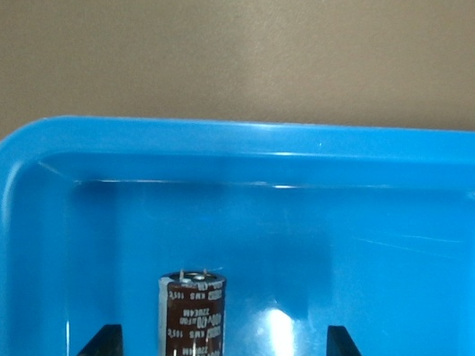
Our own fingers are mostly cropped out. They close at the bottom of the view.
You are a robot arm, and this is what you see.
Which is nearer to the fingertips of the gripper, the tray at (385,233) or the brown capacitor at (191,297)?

the brown capacitor

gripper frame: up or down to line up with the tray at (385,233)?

up

